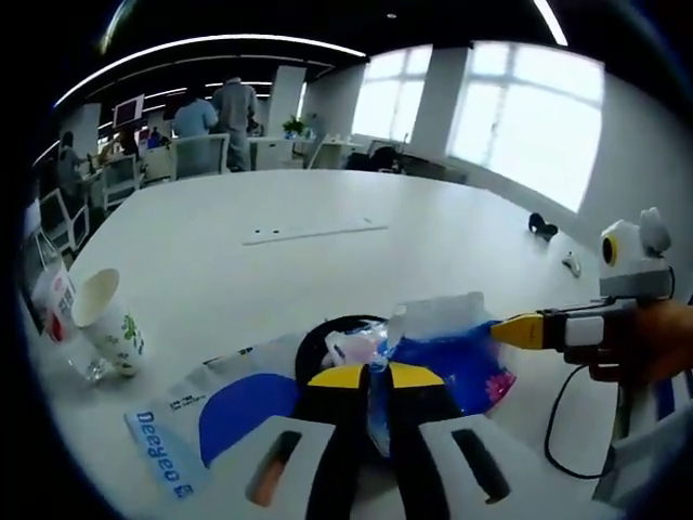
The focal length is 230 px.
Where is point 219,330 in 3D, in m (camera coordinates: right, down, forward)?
(-0.151, 0.063, 0.189)

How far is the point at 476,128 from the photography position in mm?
2113

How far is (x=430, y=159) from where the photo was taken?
8.690 ft

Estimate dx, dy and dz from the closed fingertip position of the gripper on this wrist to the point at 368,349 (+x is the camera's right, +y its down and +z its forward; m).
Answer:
(0.002, -0.005, 0.001)

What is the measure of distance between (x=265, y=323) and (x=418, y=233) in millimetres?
374

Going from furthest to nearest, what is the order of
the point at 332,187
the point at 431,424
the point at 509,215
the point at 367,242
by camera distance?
the point at 509,215
the point at 332,187
the point at 367,242
the point at 431,424

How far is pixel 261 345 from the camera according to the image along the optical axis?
0.586 feet

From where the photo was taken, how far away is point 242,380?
0.144 metres

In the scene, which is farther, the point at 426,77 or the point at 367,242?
the point at 426,77

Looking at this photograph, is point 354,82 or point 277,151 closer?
point 277,151

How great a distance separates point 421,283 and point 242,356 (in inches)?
10.05

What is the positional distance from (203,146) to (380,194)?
1.417 m

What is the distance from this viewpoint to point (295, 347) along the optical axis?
0.189m

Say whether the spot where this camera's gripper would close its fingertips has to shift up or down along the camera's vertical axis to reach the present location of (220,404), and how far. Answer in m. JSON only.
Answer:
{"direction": "down", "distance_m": 0.050}

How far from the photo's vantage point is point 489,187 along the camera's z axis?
7.165 feet

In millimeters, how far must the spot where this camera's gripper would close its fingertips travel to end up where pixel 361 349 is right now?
5

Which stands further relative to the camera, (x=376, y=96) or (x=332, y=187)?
(x=376, y=96)

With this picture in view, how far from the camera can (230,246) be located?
31.6 cm

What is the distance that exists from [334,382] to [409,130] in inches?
139.43

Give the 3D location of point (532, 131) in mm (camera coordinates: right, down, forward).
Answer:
(1689, -1414, 1612)

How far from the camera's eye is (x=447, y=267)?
1.276ft

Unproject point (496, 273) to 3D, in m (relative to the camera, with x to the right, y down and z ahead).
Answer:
(0.252, 0.010, 0.406)

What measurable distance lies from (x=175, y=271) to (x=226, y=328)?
146 millimetres

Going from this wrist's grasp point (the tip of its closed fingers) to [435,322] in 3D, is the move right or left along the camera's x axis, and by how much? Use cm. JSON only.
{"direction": "right", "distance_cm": 5.2}

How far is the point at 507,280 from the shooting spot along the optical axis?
0.396m

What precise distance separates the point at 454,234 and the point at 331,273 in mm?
356

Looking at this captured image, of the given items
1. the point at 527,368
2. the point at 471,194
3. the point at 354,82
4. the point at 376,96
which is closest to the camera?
the point at 527,368
